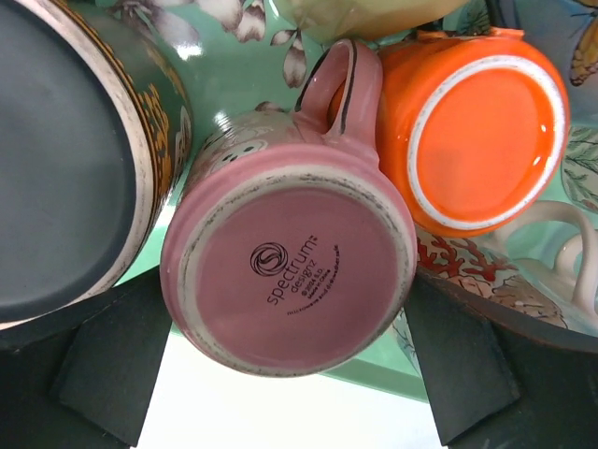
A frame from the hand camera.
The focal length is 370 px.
**Question:** If you use the pink mug at (291, 267) as a reference, is the dark patterned mug at (65, 159) on the left or the right in the photo?
**Answer:** Left

**Question:** Is it left or right that the upside-down orange mug at (486, 123) needs to move in order to be horizontally centred in the image?
**Answer:** Left

**Question:** If the robot picked up the upside-down orange mug at (486, 123) and carried it to the dark patterned mug at (65, 159), would that object end up farther from the camera or closer to it than where it started?
**Answer:** Closer

**Question:** vertically in the picture, does the pink mug at (291, 267) go down or up to reach the dark patterned mug at (65, 159)?
**Answer:** Up

**Question:** To place the upside-down orange mug at (486, 123) at the pink mug at (291, 267), would a person move it down or up in the picture?
**Answer:** Down

